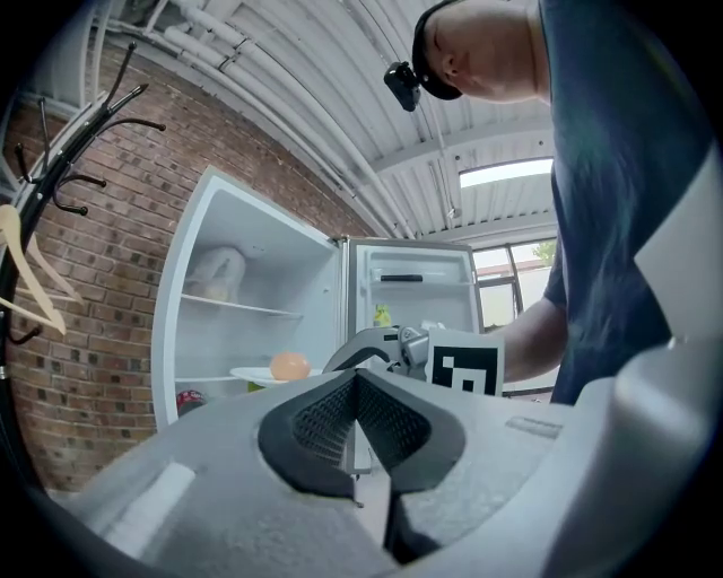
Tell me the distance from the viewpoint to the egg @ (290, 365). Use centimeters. The depth is 20.2 centimeters.
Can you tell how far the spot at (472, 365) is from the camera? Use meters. Looks like 0.113 meters.
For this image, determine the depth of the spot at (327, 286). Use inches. Approximately 23.5 inches.
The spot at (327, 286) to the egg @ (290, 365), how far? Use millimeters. The distance is about 411 millimeters.
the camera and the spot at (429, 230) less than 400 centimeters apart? yes
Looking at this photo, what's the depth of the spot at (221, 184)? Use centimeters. The depth is 27.6 centimeters.
